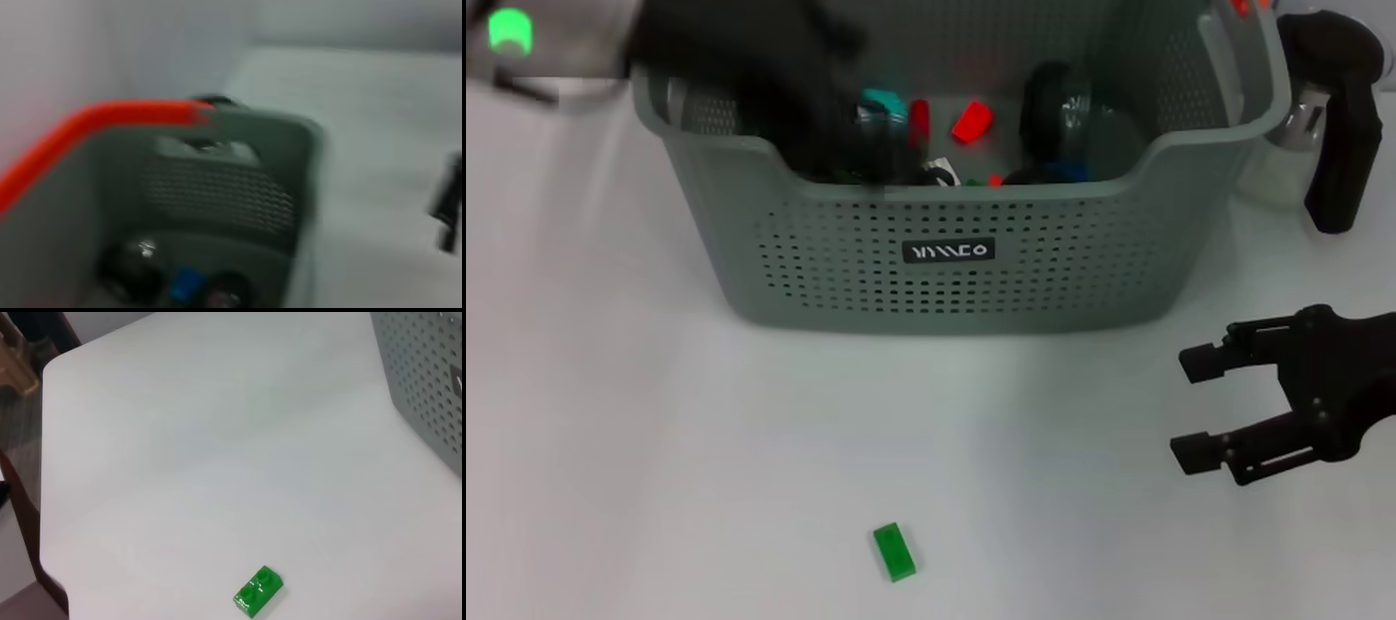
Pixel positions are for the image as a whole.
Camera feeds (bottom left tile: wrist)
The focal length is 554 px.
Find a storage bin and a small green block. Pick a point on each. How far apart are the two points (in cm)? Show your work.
Storage bin: at (454, 359), depth: about 31.2 cm
Small green block: at (257, 589), depth: about 36.9 cm
Gap across the image: about 18.3 cm
Depth gap = 36.9 - 31.2 = 5.7 cm
Distance = sqrt(gap across the image^2 + depth gap^2) = sqrt(18.3^2 + 5.7^2) = 19.2 cm
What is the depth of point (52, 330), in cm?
127.2
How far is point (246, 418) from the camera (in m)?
0.528
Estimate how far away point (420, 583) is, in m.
0.346
